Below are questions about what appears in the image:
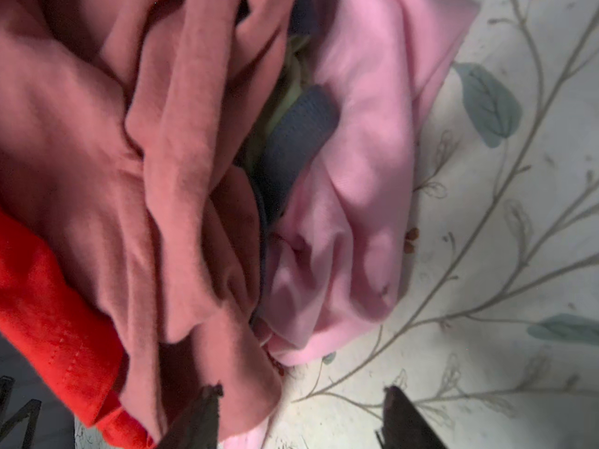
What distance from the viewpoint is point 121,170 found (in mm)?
103

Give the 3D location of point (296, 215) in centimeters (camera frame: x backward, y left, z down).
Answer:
(-13.1, 0.1, -0.3)

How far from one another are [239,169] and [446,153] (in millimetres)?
74

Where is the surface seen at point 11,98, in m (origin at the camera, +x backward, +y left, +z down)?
(-0.094, 0.086, -0.035)

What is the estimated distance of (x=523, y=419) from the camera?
3.59 inches

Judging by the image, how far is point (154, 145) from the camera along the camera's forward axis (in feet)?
0.311

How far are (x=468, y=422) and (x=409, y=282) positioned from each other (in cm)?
4.6

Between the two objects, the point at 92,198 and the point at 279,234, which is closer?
the point at 92,198

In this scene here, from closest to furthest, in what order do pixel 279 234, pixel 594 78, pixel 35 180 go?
pixel 594 78
pixel 35 180
pixel 279 234

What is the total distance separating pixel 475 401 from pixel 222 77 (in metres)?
0.123

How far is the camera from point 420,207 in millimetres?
117

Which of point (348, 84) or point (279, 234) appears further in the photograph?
point (279, 234)

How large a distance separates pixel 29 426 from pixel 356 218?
55.1cm

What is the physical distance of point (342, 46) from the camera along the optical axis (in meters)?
0.117

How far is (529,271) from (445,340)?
0.114ft

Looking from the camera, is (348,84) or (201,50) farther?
(348,84)

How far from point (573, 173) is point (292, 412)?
15.6cm

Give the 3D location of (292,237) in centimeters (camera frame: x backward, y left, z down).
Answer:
(-13.5, 0.3, 0.5)

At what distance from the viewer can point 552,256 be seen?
0.087 m

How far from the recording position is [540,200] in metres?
0.090

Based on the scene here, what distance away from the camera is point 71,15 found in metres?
0.106

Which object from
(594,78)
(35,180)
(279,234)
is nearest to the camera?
(594,78)

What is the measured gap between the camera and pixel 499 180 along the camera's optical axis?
9.7 cm
